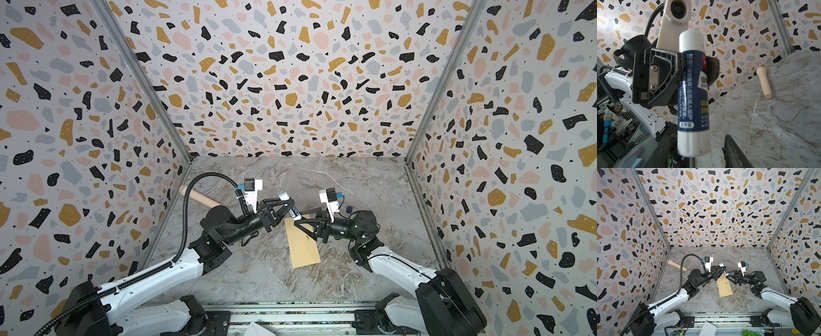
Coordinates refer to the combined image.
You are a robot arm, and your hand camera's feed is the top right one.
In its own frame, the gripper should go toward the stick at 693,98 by 1 mm left and 35 mm up.
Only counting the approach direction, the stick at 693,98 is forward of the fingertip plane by 7 mm.
